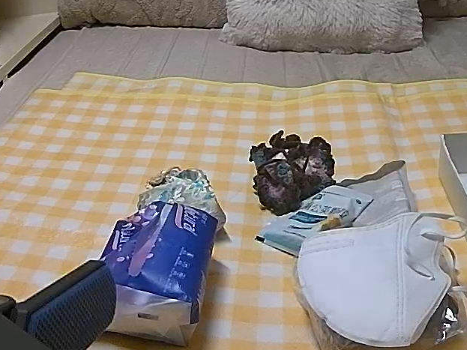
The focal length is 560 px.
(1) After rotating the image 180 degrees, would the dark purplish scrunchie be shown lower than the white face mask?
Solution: yes
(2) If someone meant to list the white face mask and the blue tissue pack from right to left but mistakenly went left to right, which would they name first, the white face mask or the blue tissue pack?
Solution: the blue tissue pack
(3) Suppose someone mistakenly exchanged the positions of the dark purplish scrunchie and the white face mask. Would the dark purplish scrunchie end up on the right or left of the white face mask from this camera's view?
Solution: right
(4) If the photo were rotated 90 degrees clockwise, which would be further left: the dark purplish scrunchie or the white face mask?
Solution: the white face mask
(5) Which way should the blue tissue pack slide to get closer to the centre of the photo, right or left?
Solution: right
